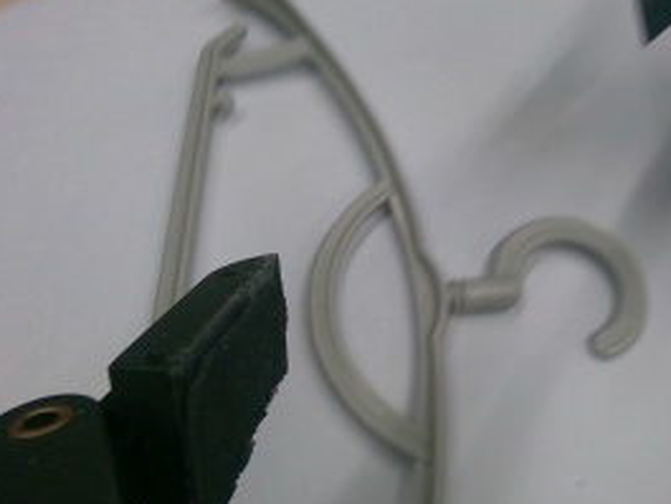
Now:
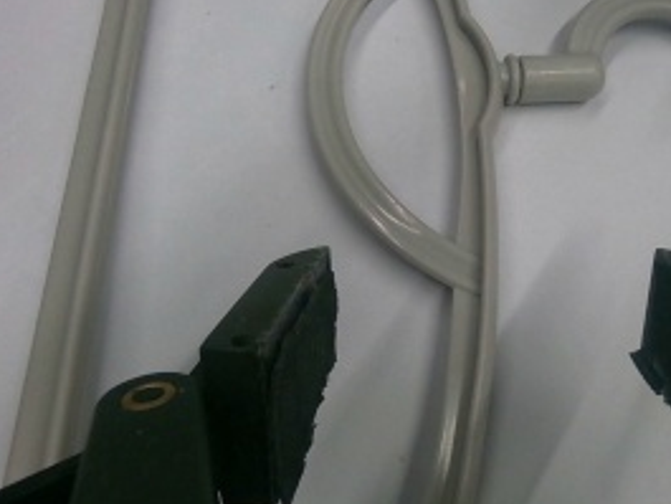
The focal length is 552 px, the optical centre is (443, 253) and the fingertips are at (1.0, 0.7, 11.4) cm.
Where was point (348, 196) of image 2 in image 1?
[334, 384]
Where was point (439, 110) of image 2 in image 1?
[403, 322]
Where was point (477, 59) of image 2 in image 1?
[430, 281]
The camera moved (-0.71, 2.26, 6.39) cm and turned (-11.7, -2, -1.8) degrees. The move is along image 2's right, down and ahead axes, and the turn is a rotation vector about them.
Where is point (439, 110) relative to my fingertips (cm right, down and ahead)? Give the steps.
In image 1: (403, 322)
Lens distortion: small
With the camera's turn undone = (403, 322) rotated by (11.7, 2, 1.8) degrees = (422, 208)
Parallax in y = 208 - 110 = 98 px
Pixels from centre = 208 - 253 = -45 px
Depth = (focal length × move down - pixels from centre × move ahead) / parallax = (552 × 2.26 - (-45) × 6.39) / 98 = (1247.52 - (-287.55)) / 98 = 1535.07 / 98 = 15.7 cm
Right of the camera = (x - centre x) × depth / focal length = (439 - 443) × 15.7 / 552 = -0.1 cm
Down from the camera = (y - centre y) × depth / focal length = (110 - 253) × 15.7 / 552 = -4.1 cm
Offset = (right, down, depth) - fingertips = (-0.1, -4.1, 15.7) - (1.0, 0.7, 11.4) = (-1.1, -4.8, 4.3) cm
Between the fingers? no
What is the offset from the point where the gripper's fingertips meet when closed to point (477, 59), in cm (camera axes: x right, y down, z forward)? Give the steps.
In image 1: (430, 281)
Lens distortion: small
With the camera's turn undone = (430, 281) rotated by (11.7, 2, 1.8) degrees = (450, 167)
Parallax in y = 167 - 59 = 108 px
Pixels from centre = 167 - 253 = -86 px
Depth = (focal length × move down - pixels from centre × move ahead) / parallax = (552 × 2.26 - (-86) × 6.39) / 108 = (1247.52 - (-549.54)) / 108 = 1797.06 / 108 = 16.6 cm
Right of the camera = (x - centre x) × depth / focal length = (477 - 443) × 16.6 / 552 = 1.0 cm
Down from the camera = (y - centre y) × depth / focal length = (59 - 253) × 16.6 / 552 = -5.8 cm
Offset = (right, down, depth) - fingertips = (1.0, -5.8, 16.6) - (1.0, 0.7, 11.4) = (0.0, -6.5, 5.2) cm
Between the fingers? no
